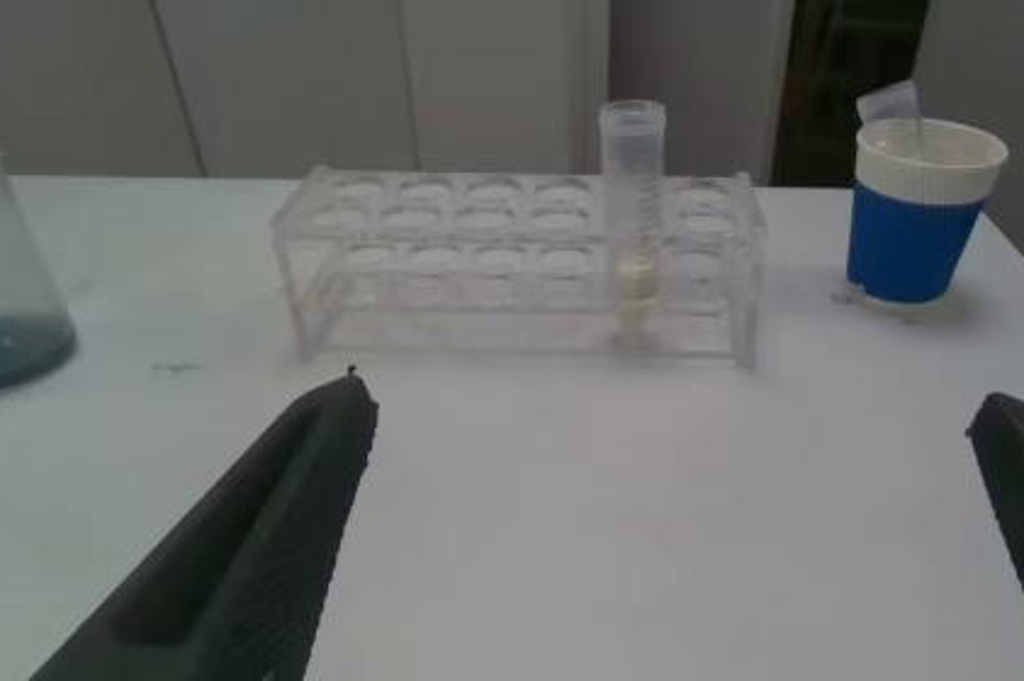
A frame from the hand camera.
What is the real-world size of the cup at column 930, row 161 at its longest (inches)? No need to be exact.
4 in
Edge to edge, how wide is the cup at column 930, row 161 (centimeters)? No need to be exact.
6 cm
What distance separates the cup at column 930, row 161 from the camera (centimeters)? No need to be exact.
44 cm
